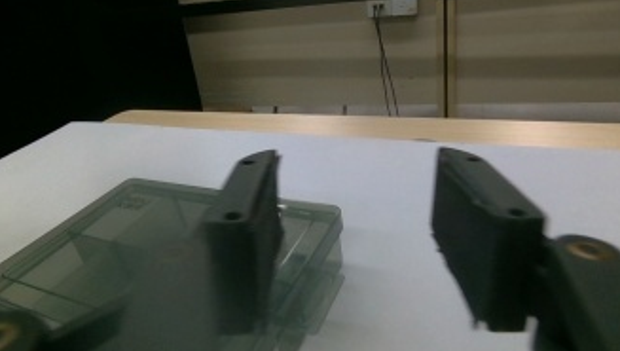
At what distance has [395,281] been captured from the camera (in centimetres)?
27.2

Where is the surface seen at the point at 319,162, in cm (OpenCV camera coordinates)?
(1.0, -1.4, 42.4)

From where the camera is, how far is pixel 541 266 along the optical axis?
0.07 meters

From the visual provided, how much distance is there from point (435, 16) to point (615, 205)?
1.27 m

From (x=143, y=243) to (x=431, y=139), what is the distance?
326mm

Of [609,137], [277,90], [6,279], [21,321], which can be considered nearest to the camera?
[21,321]

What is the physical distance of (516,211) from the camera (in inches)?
2.80

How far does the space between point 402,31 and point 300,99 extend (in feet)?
1.64

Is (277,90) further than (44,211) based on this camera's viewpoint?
Yes

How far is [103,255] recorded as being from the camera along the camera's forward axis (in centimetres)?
28.4

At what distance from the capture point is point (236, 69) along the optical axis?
68.40 inches

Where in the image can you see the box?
[110, 251]

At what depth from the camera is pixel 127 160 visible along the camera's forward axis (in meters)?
0.50

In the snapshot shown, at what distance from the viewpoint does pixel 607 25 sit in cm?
126.1

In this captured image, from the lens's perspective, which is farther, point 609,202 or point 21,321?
point 609,202

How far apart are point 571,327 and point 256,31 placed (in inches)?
66.47

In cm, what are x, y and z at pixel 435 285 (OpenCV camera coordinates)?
(8.0, 7.0, 26.3)

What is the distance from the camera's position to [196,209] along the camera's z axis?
324mm
